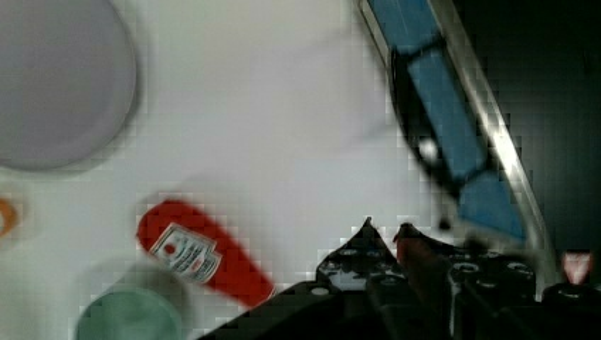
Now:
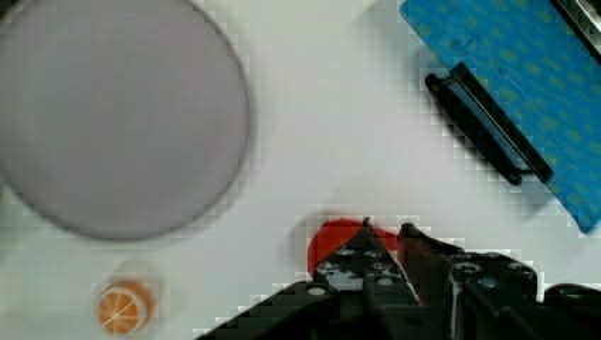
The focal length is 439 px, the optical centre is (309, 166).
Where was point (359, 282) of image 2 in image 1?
on the gripper
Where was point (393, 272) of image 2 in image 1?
on the gripper
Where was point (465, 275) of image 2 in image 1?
on the gripper
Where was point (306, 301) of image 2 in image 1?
on the gripper
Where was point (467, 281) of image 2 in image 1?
on the gripper
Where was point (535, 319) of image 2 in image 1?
on the gripper
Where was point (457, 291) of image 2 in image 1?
on the gripper
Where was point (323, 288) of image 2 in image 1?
on the gripper
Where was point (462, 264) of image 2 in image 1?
on the gripper
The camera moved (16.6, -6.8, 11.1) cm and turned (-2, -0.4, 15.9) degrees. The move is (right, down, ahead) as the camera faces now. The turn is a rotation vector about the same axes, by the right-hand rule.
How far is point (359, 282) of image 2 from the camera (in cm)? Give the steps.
Match in image 1: it moves with the camera, so can't triangulate
Depth by eye ≈ 11.2 cm
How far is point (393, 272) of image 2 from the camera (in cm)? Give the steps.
Match in image 1: it moves with the camera, so can't triangulate
Depth by eye ≈ 12.1 cm
